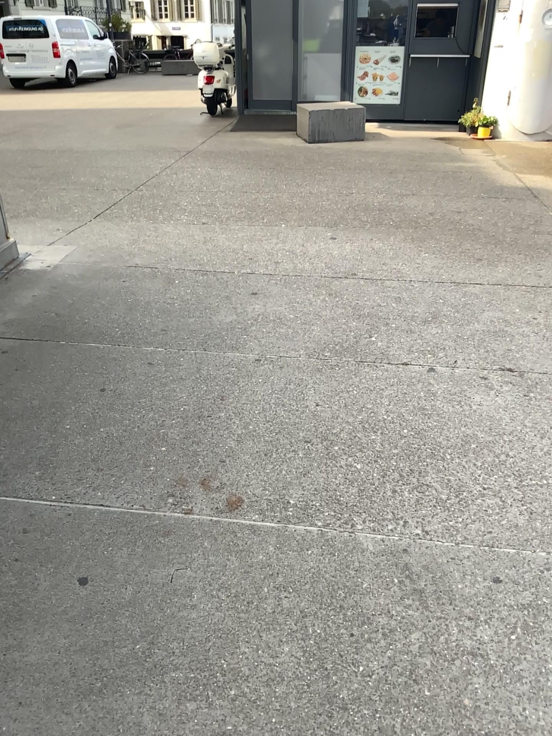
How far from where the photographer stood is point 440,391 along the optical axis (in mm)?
2717

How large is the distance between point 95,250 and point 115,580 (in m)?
3.25

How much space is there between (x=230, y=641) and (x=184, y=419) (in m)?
1.09

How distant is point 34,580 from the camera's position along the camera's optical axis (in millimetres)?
1781

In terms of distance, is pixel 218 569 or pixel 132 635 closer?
pixel 132 635

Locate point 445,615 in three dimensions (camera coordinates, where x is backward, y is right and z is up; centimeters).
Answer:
(-166, 46, -69)

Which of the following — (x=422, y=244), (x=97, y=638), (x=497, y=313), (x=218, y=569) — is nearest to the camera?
(x=97, y=638)

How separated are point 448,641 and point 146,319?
7.87ft

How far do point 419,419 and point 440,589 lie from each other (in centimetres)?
89

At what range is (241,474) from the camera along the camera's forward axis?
222 centimetres

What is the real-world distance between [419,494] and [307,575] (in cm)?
54

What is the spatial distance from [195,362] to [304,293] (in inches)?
42.0

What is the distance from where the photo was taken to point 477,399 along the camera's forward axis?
2.65m

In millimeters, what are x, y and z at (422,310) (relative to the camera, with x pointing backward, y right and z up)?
(-3531, 854, 286)

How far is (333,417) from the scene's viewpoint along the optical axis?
8.34 ft

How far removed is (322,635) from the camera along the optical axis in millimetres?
1609

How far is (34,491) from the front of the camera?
2137 mm

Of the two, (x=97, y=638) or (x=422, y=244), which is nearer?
(x=97, y=638)

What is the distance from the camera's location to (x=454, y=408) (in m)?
2.59

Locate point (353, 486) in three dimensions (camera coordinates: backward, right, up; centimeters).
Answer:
(-216, 28, -44)

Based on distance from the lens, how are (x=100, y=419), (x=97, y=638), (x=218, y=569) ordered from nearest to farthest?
(x=97, y=638) → (x=218, y=569) → (x=100, y=419)

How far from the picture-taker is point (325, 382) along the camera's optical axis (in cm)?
280

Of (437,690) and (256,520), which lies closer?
(437,690)
